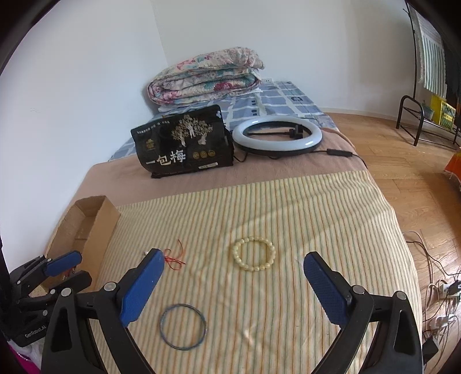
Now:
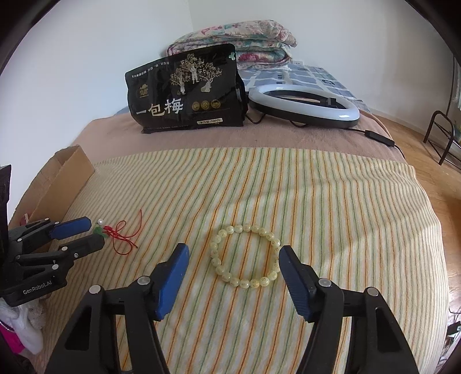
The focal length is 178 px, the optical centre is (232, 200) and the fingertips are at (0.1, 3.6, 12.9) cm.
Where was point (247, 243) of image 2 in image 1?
[253, 247]
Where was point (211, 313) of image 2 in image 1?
[242, 288]
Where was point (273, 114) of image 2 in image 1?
[254, 152]
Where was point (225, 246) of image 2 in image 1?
[241, 251]
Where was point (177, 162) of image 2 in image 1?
[193, 202]
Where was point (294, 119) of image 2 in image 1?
[270, 154]
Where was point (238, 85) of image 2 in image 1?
[225, 135]
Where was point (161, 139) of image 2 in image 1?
[171, 183]
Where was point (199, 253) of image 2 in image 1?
[227, 257]
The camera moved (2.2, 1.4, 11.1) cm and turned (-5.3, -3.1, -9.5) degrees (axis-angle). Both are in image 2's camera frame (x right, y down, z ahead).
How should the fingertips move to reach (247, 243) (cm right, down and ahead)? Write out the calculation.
Match in image 1: (253, 247)
Lens distortion: small
Without the rotation = (253, 247) rotated by (5.3, 3.1, 9.5) degrees = (256, 234)
Parallax in x = 256 - 247 = 9 px, too small to triangulate
Depth by eye ~ 14.7 cm
Right of the camera ~ 1.3 cm
Down from the camera ~ 3.7 cm
From the fingertips = (right, down, depth) - fingertips = (1.3, 3.7, 14.7) - (0.1, 3.6, 12.9) = (1.2, 0.1, 1.8) cm
Between the fingers? no
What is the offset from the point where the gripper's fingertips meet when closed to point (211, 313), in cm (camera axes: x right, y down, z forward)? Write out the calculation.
Match in image 1: (242, 288)
Lens distortion: too large to triangulate
Depth by eye ~ 11.2 cm
Right of the camera ~ -1.5 cm
Down from the camera ~ 8.4 cm
From the fingertips = (right, down, depth) - fingertips = (-1.5, 8.4, 11.2) - (0.1, 3.6, 12.9) = (-1.6, 4.8, -1.7) cm
Between the fingers? no
